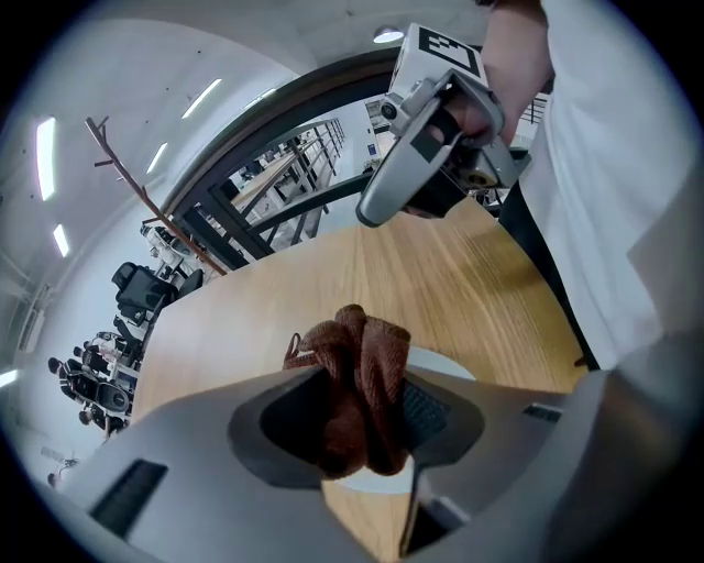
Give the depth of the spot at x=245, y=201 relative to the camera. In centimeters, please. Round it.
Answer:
89 centimeters
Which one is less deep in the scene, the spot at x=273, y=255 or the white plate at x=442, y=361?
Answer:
The white plate at x=442, y=361
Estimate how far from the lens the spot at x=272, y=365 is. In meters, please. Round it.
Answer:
0.20 meters
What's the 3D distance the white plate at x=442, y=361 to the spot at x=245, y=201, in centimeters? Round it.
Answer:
123 centimeters
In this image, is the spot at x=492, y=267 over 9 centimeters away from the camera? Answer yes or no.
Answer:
Yes
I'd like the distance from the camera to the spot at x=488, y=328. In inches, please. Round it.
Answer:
6 inches
